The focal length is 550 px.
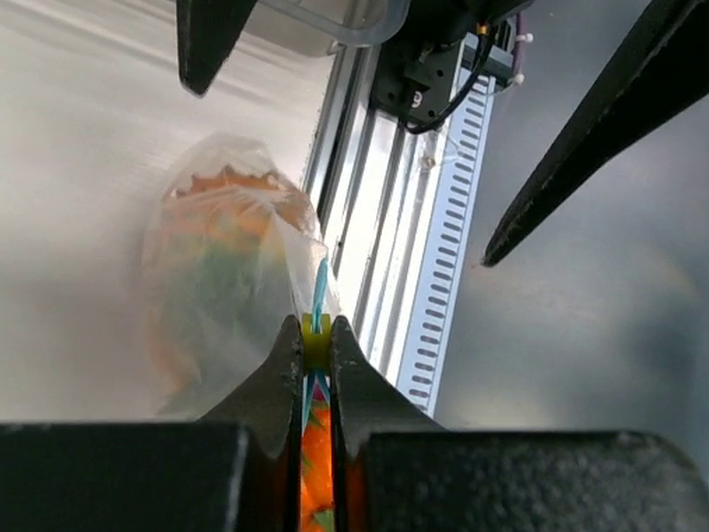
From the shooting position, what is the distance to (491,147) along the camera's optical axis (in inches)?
19.98

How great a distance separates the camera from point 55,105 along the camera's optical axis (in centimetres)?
36.3

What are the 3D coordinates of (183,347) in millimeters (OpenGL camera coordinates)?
(-113, -54, -356)

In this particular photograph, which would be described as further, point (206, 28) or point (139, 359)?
point (139, 359)

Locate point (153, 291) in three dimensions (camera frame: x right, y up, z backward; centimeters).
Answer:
(-13.9, -1.8, -36.9)

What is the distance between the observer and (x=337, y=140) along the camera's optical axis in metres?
0.45

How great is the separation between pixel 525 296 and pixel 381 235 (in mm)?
152

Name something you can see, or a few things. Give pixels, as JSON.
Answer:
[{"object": "zipper", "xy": [318, 297]}]

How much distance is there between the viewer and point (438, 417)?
1.496 feet

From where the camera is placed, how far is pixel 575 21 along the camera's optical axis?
0.57 m

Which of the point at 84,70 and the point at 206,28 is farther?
the point at 84,70

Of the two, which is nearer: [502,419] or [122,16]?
[122,16]

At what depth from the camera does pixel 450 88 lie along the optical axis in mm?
486

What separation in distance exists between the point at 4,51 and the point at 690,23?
1.323 ft

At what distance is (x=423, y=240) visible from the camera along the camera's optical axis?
468 mm

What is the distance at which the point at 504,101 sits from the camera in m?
0.52

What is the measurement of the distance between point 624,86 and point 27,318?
0.36 m

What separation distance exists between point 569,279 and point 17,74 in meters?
0.49
